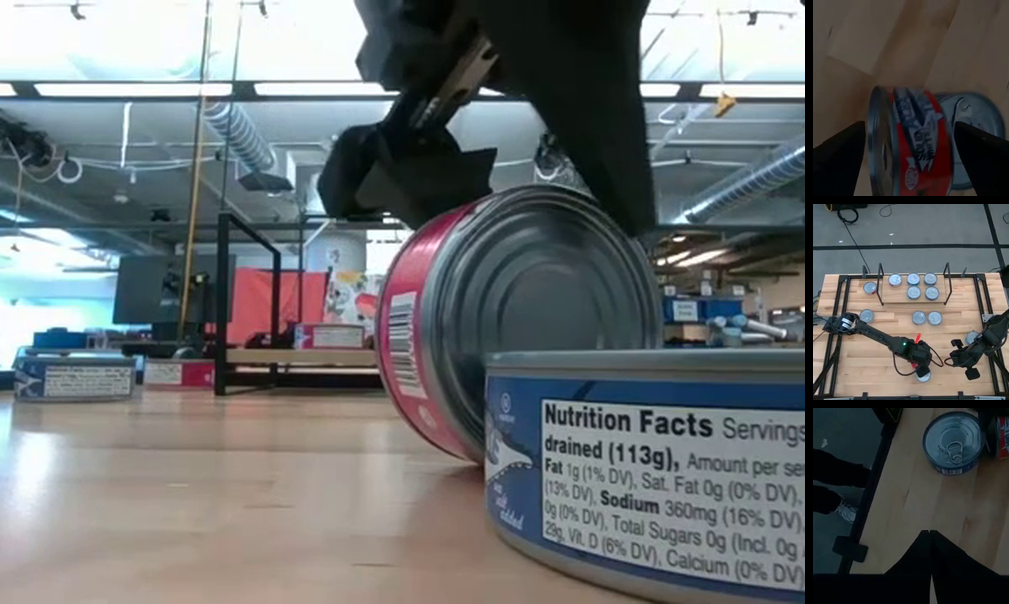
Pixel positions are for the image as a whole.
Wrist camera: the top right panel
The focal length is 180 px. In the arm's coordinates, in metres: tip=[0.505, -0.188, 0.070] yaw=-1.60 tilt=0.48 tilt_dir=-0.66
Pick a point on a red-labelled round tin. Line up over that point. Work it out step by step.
Red-labelled round tin: at (910, 144)
Going straight down, the gripper lands at: (912, 130)
Error right in the image ≈ -0.009 m
Error up in the image ≈ -0.003 m
Image right, in the arm's axes = (cos(yaw), sin(yaw)) = (cos(-1.60), sin(-1.60)) = (-0.029, -1.000)
Image up, in the arm's axes = (-sin(yaw), cos(yaw)) = (1.000, -0.029)
Move = error right × image right + error up × image up = -0.009 × (-0.029, -1.000) + (-0.003) × (1.000, -0.029) = (-0.003, 0.009) m
Target = tip + move = (0.505, -0.188) + (-0.003, 0.009) = (0.502, -0.179) m
Distance to move = √((-0.003)² + 0.009²) = 0.009 m
Already lined up (within 0.02 m)? 0.009 < 0.02, so yes
